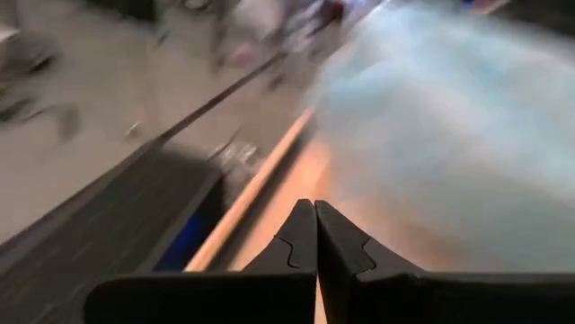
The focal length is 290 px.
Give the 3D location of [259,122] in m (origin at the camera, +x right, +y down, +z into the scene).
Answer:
(-0.222, -0.306, 2.102)

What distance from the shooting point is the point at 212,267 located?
0.338 metres

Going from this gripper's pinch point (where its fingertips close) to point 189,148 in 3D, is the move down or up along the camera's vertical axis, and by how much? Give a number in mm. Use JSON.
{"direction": "up", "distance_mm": 122}

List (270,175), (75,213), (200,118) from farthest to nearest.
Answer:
(200,118)
(75,213)
(270,175)

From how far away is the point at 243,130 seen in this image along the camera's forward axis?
197.0 cm

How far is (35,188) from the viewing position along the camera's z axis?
4.279ft

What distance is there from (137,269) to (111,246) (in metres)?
0.078

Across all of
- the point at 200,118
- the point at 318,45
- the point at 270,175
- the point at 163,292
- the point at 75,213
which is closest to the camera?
the point at 163,292

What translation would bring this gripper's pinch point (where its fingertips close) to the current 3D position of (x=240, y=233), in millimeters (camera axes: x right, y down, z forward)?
(-76, 71, 275)

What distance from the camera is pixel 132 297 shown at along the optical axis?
3.5cm

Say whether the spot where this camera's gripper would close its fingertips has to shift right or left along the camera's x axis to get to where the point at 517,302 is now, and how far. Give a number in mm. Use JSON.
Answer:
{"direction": "right", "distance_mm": 19}

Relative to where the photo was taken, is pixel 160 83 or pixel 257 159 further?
pixel 160 83

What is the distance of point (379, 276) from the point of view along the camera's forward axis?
0.056 metres

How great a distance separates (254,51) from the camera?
9.778ft

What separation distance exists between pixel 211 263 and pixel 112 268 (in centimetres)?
29.8

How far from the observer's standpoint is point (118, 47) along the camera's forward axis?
2644 millimetres

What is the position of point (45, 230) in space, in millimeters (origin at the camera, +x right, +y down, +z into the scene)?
(-470, 125, 552)

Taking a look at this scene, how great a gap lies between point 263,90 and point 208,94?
482mm

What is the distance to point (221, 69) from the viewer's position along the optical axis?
2.698 m

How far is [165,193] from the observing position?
677 millimetres

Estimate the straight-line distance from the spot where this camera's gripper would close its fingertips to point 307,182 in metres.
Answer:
0.393

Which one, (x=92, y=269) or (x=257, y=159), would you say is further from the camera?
(x=257, y=159)

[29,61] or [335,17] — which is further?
[335,17]

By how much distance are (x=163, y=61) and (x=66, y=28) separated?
105.6 centimetres

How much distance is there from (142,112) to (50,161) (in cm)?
62.1

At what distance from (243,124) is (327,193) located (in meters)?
1.631

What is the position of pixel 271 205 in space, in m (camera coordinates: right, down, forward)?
(-0.028, 0.061, 0.446)
